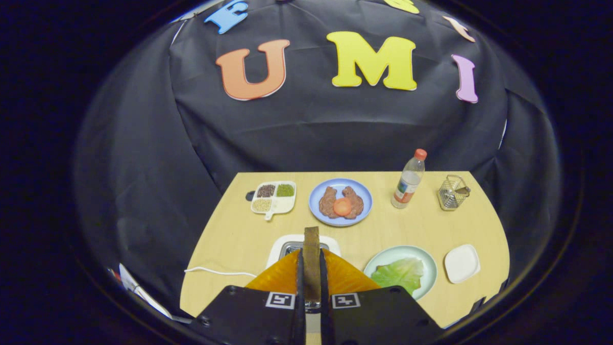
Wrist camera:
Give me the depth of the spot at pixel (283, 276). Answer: 8.7 centimetres.
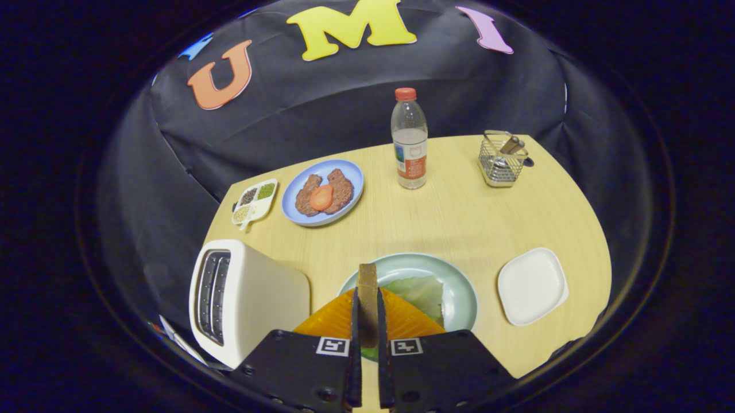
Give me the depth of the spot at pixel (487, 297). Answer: 21.2 centimetres.
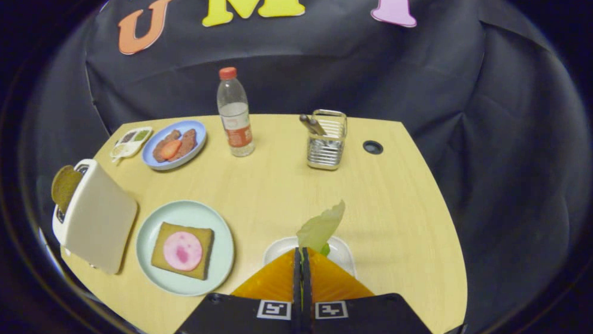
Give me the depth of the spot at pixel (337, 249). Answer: 27.8 centimetres.
